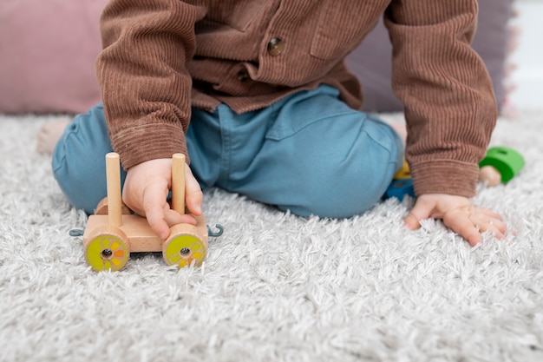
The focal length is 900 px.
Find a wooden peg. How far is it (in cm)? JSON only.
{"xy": [178, 182], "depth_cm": 75.1}
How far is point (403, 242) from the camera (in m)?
0.806
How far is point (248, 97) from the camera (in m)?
0.910
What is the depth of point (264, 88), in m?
0.918
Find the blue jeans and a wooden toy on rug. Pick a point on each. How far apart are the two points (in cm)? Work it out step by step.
Blue jeans: pixel (260, 154), depth ≈ 90.4 cm
Wooden toy on rug: pixel (137, 230), depth ≈ 75.4 cm
Gap across the image ≈ 12.2 cm
Depth gap = 90.4 - 75.4 = 15.0 cm
Straight-line distance = √(gap across the image² + depth gap²) = √(12.2² + 15.0²) = 19.3 cm
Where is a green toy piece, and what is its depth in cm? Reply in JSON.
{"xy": [504, 161], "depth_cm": 98.0}
